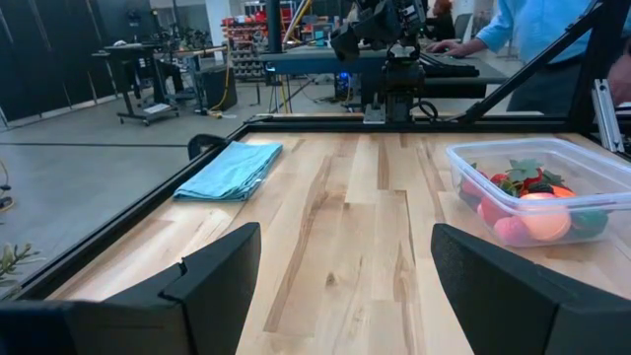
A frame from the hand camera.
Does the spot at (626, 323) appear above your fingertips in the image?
No.
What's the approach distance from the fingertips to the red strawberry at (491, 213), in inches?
Along the gripper's pointing direction, the red strawberry at (491, 213) lies ahead of the fingertips by 10.0 inches.
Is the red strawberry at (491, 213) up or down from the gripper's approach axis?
To aim directly at the red strawberry at (491, 213), the end effector must shift, in its own frame, down.
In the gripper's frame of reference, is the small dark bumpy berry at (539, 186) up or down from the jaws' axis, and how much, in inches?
The TCP, moving up or down in gripper coordinates to center on the small dark bumpy berry at (539, 186), needs to go 3.8 inches down.
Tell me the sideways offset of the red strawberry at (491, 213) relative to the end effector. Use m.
Laterally, the red strawberry at (491, 213) lies away from the gripper tips by 0.200 metres right.
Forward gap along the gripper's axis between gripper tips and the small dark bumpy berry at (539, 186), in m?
Along the gripper's pointing direction, the small dark bumpy berry at (539, 186) lies ahead of the fingertips by 0.300 metres.
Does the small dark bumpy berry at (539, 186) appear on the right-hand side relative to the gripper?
yes
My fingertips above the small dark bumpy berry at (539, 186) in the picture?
No.
